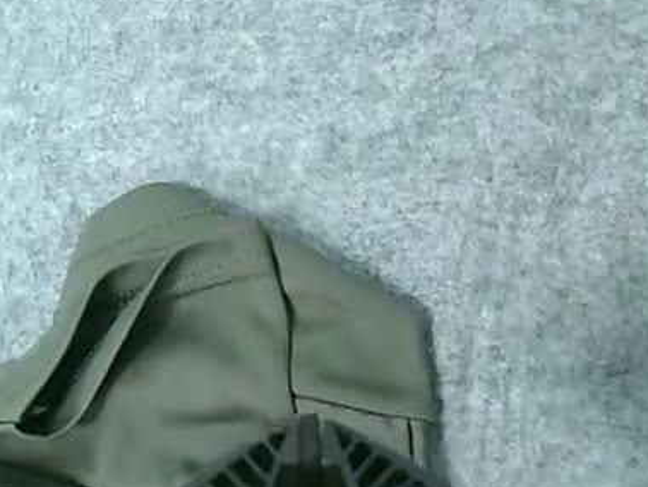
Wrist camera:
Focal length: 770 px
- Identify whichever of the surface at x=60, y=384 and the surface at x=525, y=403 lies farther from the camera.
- The surface at x=60, y=384 is the farther one.
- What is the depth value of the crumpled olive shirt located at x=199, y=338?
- Looks like 24.4 cm.
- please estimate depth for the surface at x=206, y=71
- About 28.5 cm from the camera.
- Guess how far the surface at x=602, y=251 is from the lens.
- Looks like 22.2 cm.
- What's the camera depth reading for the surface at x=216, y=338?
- It's 24.2 cm away.
